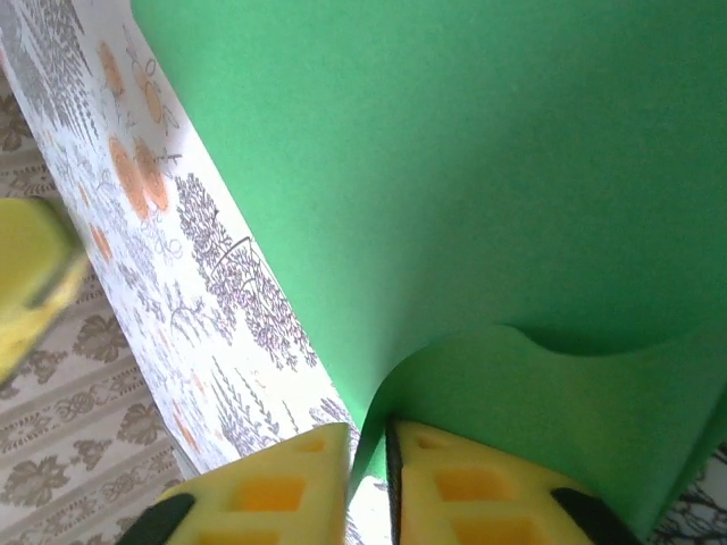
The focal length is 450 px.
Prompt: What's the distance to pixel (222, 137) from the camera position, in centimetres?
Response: 11.0 centimetres

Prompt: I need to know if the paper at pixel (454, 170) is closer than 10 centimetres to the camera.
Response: yes

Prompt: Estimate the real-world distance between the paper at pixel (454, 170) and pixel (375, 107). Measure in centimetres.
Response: 1.6 centimetres

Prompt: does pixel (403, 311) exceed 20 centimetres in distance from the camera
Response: no

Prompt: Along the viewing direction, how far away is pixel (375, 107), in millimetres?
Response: 65 millimetres

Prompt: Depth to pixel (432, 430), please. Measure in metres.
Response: 0.083 metres

